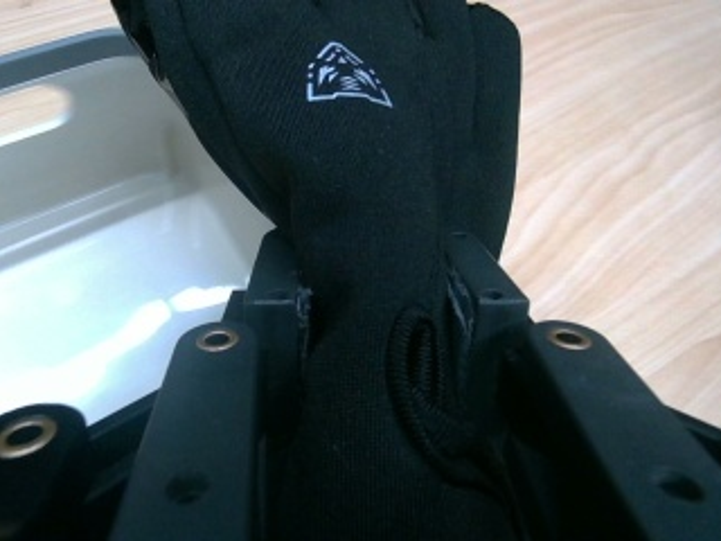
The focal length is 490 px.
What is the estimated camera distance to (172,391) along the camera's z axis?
0.063 meters

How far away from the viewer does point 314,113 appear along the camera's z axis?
9.6 cm

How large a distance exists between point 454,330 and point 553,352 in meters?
0.019

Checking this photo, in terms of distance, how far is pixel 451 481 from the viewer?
0.078 metres

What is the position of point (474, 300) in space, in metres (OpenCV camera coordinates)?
(0.019, 0.005, 0.084)

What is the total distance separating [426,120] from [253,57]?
0.038 meters

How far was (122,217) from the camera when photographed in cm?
25.9

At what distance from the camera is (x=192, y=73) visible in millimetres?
99

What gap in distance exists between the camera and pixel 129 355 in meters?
0.227

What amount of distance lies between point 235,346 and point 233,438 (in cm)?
2.0

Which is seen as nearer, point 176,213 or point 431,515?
point 431,515

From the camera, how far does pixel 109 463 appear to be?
65mm

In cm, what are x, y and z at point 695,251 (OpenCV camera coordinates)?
(21.6, -1.2, 32.8)

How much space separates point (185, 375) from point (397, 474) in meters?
0.037

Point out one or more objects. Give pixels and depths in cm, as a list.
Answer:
- glove (350, 158): 9.4 cm
- small white triangular logo (345, 77): 9.9 cm

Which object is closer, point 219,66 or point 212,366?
point 212,366

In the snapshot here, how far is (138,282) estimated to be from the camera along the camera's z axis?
0.244 metres

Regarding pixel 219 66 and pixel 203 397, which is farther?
pixel 219 66
